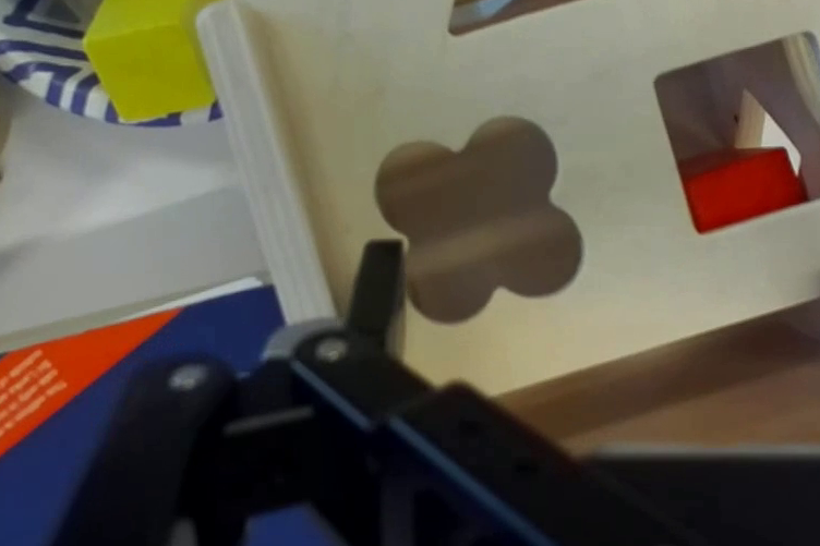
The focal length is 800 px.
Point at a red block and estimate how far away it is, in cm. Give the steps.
Location: (743, 184)
Opposite edges: (686, 199), (791, 167)
Size in the image = √((791 - 686)² + (199 - 167)²) = 110 px
Physical size ≈ 2.4 cm
Distance from the camera = focal length × physical size / size in the image = 800 × 2.4 / 110 = 17.5 cm
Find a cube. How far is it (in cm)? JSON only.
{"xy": [141, 34], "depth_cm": 21.6}
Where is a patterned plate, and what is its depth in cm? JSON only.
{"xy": [20, 15], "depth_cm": 25.6}
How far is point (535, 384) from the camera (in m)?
0.173
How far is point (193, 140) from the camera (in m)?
0.293
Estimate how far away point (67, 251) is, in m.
0.294
